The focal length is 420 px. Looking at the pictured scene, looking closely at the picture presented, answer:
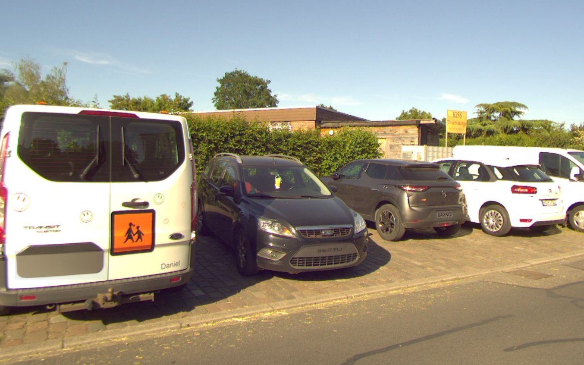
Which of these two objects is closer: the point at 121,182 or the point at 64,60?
the point at 121,182

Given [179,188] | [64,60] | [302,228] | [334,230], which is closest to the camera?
[179,188]

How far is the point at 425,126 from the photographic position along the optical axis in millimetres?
19625

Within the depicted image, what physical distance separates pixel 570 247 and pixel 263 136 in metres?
8.00

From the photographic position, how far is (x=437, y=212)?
316 inches

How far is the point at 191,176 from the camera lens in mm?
4390

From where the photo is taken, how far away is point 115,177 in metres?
3.79

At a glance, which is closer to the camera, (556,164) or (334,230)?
(334,230)

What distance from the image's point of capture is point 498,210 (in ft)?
29.9

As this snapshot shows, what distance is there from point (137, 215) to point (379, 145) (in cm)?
1529

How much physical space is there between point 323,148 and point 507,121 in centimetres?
2238

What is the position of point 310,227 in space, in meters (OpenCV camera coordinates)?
(0.22, 0.52, 5.23)

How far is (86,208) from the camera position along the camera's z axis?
3.66 m

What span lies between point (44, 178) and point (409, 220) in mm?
6028

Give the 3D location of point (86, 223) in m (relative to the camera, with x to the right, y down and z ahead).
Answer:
(-1.80, 0.34, 3.69)

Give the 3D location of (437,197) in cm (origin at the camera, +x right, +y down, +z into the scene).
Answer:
(275, 27, 811)

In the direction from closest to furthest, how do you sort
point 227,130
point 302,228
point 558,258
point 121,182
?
point 121,182 → point 302,228 → point 558,258 → point 227,130

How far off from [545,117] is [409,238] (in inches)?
1134

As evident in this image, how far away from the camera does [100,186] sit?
3714 mm

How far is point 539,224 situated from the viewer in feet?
32.6

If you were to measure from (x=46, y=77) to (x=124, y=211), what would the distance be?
6436 cm

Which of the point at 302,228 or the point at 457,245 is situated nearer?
the point at 302,228

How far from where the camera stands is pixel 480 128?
31.1m
